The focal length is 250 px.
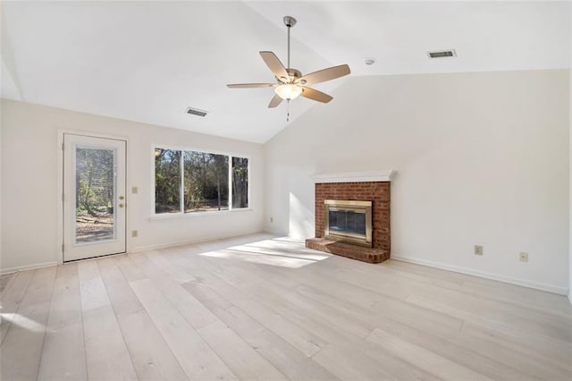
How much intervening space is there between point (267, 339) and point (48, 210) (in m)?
3.89

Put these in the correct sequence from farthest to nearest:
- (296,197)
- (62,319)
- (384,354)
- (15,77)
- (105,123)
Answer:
(296,197), (105,123), (15,77), (62,319), (384,354)

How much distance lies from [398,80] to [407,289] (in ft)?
10.2

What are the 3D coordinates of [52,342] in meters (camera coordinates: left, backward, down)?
(1.76, -1.86, 1.14)

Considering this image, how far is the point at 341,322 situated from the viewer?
2139 millimetres

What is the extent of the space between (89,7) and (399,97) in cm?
403

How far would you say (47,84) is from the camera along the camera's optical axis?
3230 millimetres

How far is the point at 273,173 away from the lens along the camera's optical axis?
20.3ft

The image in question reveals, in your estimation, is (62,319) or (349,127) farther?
(349,127)

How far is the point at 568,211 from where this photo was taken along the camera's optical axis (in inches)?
107

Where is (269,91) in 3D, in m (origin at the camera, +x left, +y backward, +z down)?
(0.29, -4.33, -1.74)

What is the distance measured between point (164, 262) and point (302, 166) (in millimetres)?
3269

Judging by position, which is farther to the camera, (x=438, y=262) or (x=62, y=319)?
(x=438, y=262)

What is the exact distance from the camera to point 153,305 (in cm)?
243

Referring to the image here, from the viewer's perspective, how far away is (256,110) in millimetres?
4840

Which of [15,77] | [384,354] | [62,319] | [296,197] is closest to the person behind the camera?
[384,354]

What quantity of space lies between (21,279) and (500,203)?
6.14 meters

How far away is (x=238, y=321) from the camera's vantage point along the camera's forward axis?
2.15m

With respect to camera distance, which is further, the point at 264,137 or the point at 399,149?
the point at 264,137

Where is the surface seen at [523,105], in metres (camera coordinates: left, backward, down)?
(-2.85, -2.96, -1.02)

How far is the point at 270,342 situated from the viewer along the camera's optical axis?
187 centimetres

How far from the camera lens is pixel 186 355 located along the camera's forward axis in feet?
5.64

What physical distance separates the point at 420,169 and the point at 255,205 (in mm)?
3899
